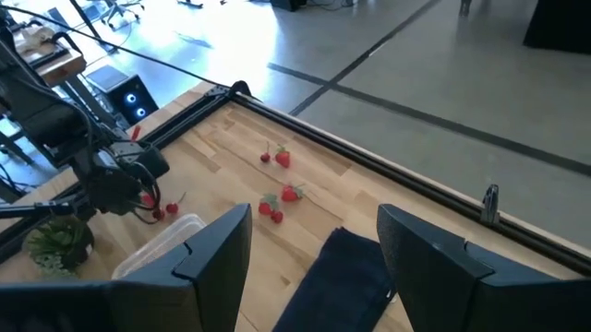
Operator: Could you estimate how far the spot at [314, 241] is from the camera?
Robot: About 0.54 m from the camera.
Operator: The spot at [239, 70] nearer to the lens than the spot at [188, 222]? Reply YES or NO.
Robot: NO.
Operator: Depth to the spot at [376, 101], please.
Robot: 2.15 m, roughly.
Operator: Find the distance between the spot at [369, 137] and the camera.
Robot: Approximately 1.92 m.
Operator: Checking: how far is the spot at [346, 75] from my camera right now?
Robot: Its depth is about 2.44 m.
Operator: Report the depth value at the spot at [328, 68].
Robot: The camera is 2.56 m from the spot at [328, 68].
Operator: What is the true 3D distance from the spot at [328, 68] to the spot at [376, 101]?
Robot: I get 0.63 m.
